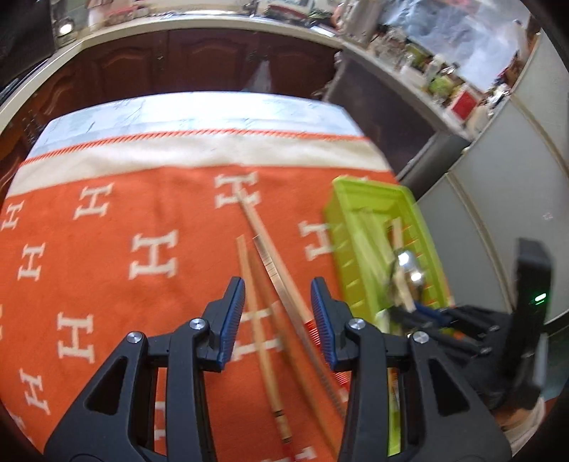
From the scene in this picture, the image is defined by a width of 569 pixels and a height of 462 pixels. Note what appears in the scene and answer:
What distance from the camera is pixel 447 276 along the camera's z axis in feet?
1.683

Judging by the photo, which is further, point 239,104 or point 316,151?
point 239,104

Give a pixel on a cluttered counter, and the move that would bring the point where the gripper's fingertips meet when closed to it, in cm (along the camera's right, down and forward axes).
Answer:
(199,53), offset (-29.7, -67.8, 47.1)

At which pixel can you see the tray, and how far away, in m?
(355, 199), 0.251 m

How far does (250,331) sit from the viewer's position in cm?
16.7

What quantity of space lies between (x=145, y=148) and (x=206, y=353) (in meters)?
0.269

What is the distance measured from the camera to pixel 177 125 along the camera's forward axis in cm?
27.7

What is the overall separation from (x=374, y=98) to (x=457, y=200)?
479mm

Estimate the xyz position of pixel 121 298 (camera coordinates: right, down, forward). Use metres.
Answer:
(-0.137, 0.065, 0.147)

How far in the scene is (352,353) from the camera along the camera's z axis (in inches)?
2.57

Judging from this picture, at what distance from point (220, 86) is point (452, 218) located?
0.973 m

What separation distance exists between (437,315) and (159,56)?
0.991m

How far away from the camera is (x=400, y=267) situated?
0.687ft

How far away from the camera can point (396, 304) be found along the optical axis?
19.1 cm

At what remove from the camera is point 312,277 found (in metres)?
0.208

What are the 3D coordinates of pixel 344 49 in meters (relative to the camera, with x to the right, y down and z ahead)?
(0.289, -0.767, 0.704)

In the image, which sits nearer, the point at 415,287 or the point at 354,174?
the point at 415,287

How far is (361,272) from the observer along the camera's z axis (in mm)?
173

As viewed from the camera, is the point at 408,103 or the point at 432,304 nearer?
the point at 432,304
